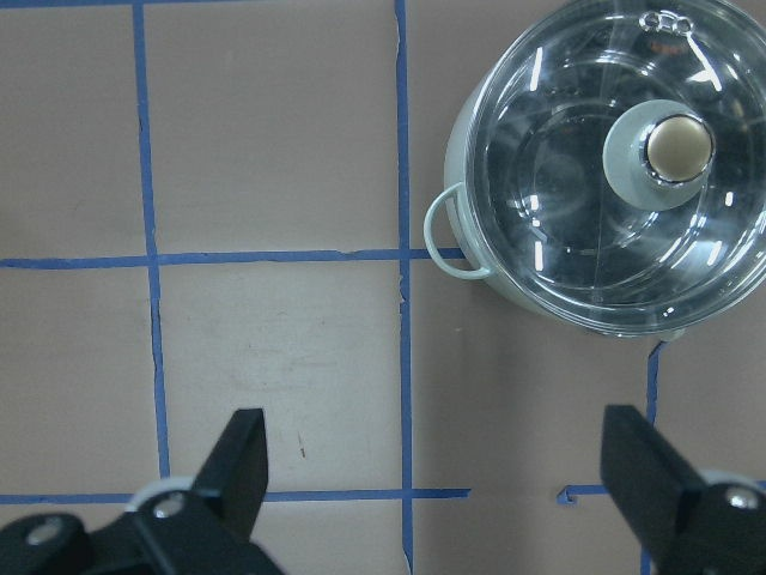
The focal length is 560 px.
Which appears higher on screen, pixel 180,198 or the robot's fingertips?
pixel 180,198

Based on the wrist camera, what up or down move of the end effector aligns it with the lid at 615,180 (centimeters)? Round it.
6 centimeters up

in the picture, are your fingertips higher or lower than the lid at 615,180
lower

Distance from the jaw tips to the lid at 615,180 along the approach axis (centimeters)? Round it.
22 centimeters

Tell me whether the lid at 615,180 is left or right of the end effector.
right

